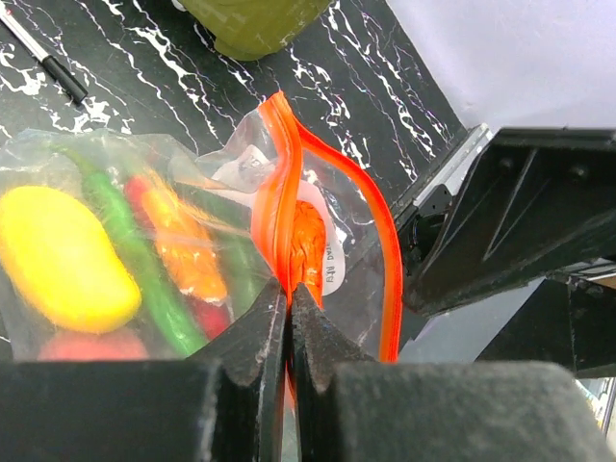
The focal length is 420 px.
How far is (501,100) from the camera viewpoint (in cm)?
68.1

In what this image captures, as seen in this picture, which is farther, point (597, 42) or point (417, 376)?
point (597, 42)

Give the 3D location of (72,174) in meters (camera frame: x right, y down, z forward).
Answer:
(-0.179, -0.043, 0.308)

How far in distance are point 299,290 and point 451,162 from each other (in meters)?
0.592

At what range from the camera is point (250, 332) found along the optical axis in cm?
9.3

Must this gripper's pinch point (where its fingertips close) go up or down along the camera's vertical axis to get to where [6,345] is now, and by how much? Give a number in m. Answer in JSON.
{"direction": "down", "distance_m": 0.063}

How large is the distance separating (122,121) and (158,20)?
123 mm

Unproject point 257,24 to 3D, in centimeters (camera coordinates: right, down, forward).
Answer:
(-4.8, -19.8, 39.7)

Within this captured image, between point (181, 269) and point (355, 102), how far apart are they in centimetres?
38.5

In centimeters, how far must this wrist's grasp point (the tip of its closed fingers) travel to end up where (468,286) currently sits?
6.9

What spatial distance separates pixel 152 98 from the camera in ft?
1.302

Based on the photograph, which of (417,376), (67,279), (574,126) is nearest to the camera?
(417,376)

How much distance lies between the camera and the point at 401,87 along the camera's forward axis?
0.628 m

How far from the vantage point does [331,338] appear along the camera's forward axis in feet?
0.296

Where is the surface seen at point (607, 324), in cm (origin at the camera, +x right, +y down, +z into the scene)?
(13.4, 4.2, 18.8)

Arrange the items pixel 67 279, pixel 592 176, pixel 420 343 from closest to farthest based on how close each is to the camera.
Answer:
pixel 592 176, pixel 67 279, pixel 420 343

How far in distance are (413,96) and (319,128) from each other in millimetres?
208

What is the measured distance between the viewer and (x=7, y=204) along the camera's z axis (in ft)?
0.833

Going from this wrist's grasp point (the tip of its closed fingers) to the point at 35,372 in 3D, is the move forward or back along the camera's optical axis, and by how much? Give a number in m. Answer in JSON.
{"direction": "back", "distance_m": 0.115}

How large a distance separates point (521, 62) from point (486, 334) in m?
0.410

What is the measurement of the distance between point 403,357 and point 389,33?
475mm

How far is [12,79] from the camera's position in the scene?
1.081 feet

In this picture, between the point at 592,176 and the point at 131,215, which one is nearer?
the point at 592,176

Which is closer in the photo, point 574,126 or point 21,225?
point 21,225

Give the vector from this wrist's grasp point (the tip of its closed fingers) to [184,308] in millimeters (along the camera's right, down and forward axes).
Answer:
(-73, 30, 119)

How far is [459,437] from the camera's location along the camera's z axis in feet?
0.101

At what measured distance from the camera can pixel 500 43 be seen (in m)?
0.630
